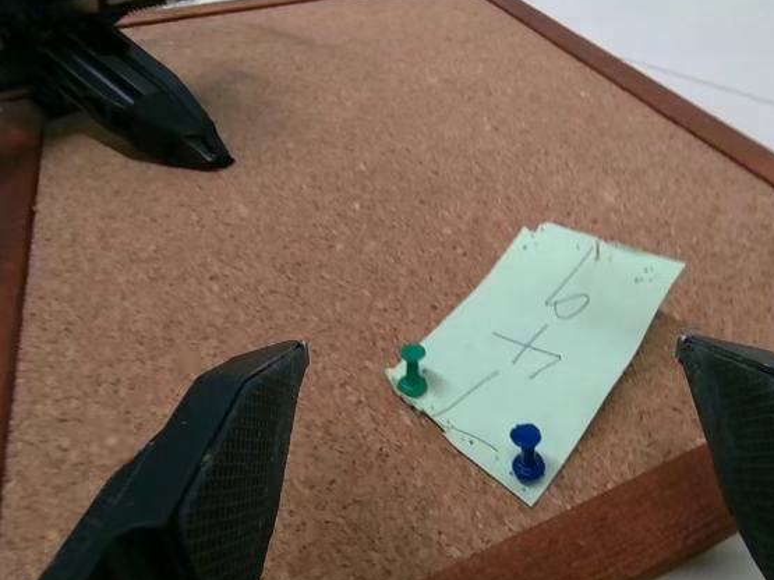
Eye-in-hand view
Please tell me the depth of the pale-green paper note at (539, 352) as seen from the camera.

15.1 centimetres

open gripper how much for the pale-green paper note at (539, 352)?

5.0 centimetres

